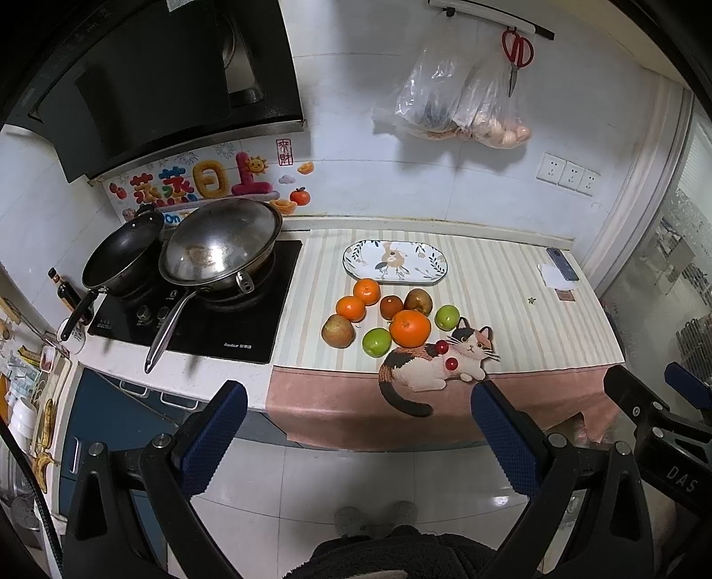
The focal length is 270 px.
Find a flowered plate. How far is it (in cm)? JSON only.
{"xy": [391, 262], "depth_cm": 72.0}
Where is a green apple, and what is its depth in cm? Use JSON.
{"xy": [377, 340], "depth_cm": 53.0}
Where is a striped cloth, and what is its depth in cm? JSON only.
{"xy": [493, 278], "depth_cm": 69.8}
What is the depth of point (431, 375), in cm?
52.2
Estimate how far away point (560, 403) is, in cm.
47.2
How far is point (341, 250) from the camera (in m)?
0.758
